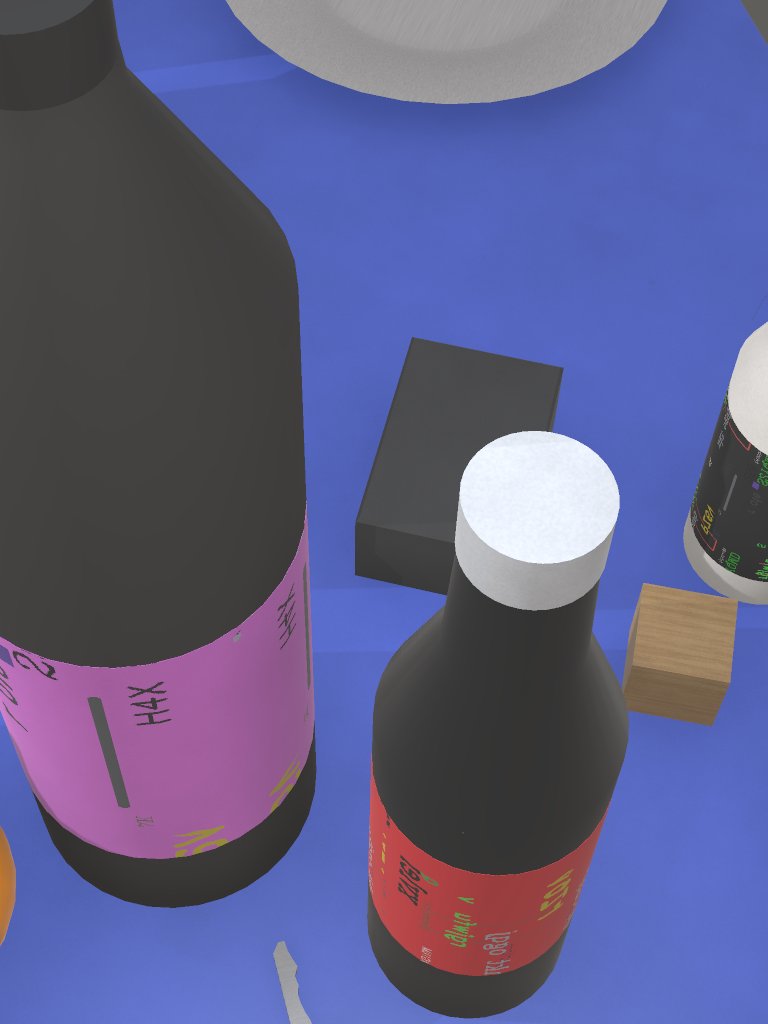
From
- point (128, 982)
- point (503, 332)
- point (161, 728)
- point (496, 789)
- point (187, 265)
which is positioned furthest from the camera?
point (503, 332)

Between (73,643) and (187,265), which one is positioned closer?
(187,265)

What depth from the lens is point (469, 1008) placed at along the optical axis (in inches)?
18.80

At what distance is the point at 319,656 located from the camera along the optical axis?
21.70 inches

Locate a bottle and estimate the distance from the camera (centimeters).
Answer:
(498,738), 35.2 centimeters

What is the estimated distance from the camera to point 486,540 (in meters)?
0.304

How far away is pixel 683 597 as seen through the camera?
53.1 cm

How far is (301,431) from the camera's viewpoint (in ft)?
1.203

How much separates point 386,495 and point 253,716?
140 millimetres

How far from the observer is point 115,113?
0.283 meters

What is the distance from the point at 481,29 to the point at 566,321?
16.3cm

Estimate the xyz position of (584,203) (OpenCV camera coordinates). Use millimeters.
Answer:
(81, -125, 667)

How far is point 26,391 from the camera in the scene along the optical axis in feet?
0.987

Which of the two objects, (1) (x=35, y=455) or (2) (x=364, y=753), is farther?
(2) (x=364, y=753)

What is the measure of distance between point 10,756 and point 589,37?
1.280ft

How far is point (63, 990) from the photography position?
48.8 cm

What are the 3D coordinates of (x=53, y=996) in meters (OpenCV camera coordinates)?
(-0.097, 0.143, 0.487)

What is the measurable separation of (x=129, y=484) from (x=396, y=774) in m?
0.103
